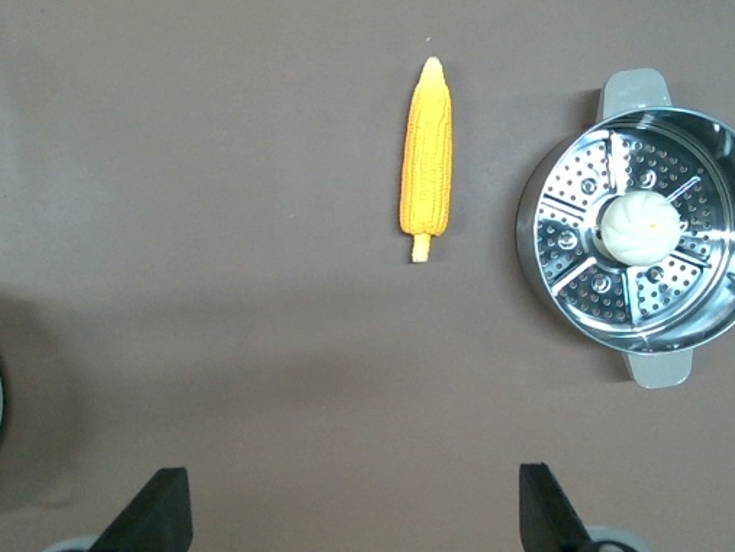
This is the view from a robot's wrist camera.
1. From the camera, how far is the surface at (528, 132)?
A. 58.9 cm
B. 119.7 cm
A
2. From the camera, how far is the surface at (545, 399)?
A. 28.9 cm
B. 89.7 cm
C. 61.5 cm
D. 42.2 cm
C
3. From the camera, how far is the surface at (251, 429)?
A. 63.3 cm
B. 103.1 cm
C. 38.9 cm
A
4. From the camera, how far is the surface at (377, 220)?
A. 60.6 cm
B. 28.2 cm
A
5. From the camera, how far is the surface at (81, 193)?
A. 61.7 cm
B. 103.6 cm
A
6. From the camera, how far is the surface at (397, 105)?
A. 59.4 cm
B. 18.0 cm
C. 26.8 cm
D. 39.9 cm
A
